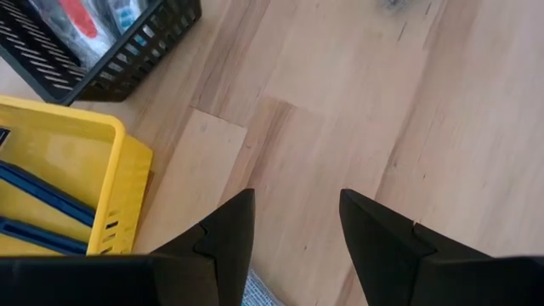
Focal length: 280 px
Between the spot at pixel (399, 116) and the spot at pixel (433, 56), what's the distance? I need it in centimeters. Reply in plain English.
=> Just about 4.7 cm.
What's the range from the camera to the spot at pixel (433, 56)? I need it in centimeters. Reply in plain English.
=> About 17.9 cm.
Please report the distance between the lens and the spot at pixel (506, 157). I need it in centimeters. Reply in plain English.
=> That's 17.0 cm.
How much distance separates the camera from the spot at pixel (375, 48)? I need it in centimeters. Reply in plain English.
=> 18.3 cm from the camera.
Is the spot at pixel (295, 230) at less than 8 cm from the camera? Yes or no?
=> no
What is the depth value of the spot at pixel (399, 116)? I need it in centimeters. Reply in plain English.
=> I'd estimate 17.7 cm.
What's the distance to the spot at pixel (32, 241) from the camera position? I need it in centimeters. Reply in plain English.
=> Depth: 18.1 cm.
